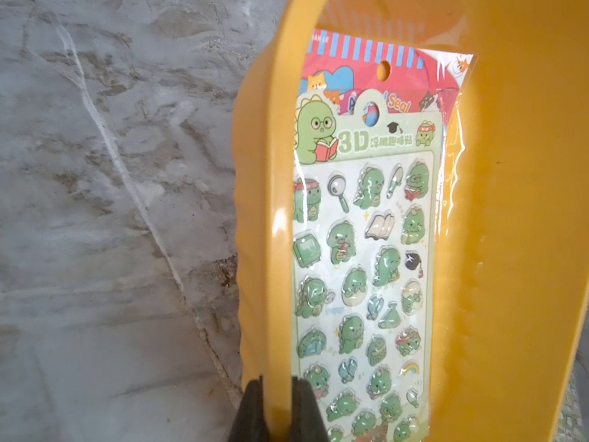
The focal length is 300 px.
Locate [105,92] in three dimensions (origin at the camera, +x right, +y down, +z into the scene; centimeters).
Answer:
(-13.5, -8.5, 21.1)

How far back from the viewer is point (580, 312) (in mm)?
140

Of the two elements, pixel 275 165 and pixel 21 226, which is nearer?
pixel 275 165

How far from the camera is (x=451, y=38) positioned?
13.9 cm

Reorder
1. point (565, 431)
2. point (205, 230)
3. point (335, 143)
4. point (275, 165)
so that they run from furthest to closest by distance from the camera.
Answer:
point (565, 431) → point (205, 230) → point (335, 143) → point (275, 165)

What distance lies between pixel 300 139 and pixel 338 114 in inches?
0.77

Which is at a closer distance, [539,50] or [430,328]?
[539,50]

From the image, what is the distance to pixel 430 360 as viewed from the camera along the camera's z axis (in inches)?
7.01

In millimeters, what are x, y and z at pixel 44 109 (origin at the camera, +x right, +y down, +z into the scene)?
(-159, -67, 187)

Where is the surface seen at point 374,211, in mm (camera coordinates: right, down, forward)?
(35, -4, 138)

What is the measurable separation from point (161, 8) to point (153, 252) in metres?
0.208

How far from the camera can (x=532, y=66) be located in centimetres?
13.7

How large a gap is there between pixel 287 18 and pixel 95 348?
0.584 feet

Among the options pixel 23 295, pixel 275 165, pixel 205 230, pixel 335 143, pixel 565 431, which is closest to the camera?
pixel 275 165

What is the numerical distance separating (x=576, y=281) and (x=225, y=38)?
0.308 m

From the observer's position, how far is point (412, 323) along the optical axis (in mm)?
163

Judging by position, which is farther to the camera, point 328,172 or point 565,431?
point 565,431

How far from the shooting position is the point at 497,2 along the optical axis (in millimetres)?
119

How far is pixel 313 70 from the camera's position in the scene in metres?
0.113

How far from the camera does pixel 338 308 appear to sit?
136mm

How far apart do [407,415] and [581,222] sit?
0.123 meters

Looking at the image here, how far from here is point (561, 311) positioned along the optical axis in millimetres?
145

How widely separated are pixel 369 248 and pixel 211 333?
0.386 feet
